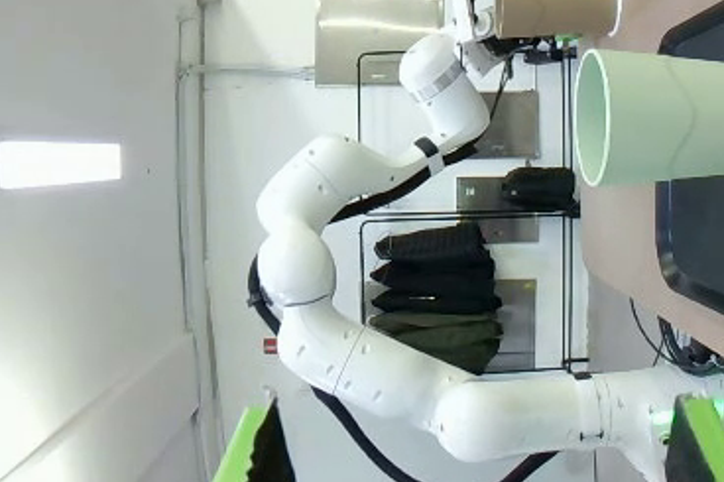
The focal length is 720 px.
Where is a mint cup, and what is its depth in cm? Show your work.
Location: (660, 117)
Opposite edges: (701, 61), (701, 176)
Size in the image = 176 − 61 = 115 px
True size ≈ 7.0 cm
Depth = focal length × true size / size in the image = 720 × 7.0 / 115 = 43.8 cm
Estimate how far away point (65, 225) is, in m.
2.770
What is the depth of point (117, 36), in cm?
332.3
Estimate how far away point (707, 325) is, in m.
0.638
